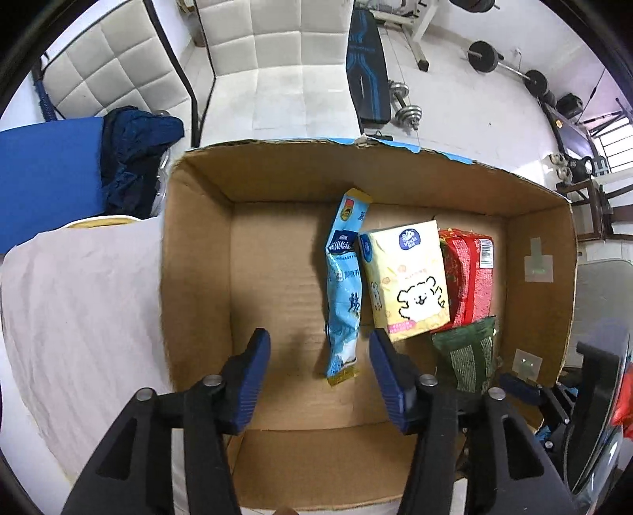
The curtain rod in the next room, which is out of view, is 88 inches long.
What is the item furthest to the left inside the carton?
A long, narrow blue packet
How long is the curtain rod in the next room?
The curtain rod is 88 inches long.
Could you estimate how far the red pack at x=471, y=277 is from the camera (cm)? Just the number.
18.5
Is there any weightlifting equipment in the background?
Yes, there are weights on the floor in the background.
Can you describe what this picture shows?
Several colorful packages lie in an open cardboard box in front of dark gripper jaws with blue tips, with pale quilted chairs, fabric and exercise weights around it.
